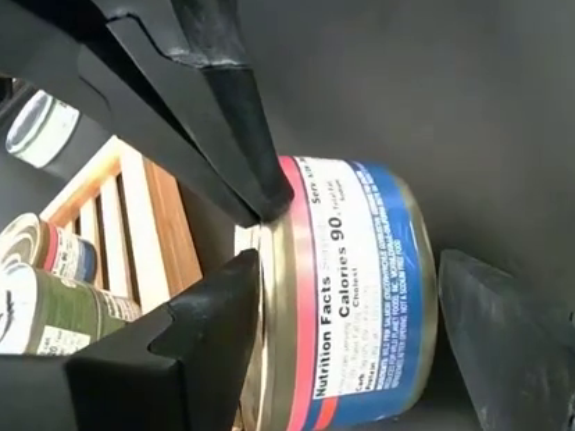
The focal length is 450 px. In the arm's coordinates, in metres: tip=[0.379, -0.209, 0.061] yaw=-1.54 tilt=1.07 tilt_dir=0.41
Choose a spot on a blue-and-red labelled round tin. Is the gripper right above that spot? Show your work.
Blue-and-red labelled round tin: at (357, 298)
Where the gripper would land: (345, 277)
Offset right in the image ≈ 0.005 m
Offset up in the image ≈ -0.008 m
Image right, in the arm's axes = (cos(yaw), sin(yaw)) = (cos(-1.54), sin(-1.54)) = (0.031, -1.000)
Image up, in the arm's axes = (-sin(yaw), cos(yaw)) = (1.000, 0.031)
Move = offset right × image right + offset up × image up = 0.005 × (0.031, -1.000) + (-0.008) × (1.000, 0.031) = (-0.008, -0.005) m
New position = tip + move = (0.379, -0.209) + (-0.008, -0.005) = (0.371, -0.214) m
Length of the move = √((-0.008)² + (-0.005)²) = 0.009 m
Lined up (within 0.02 m)? 0.009 < 0.02, so yes
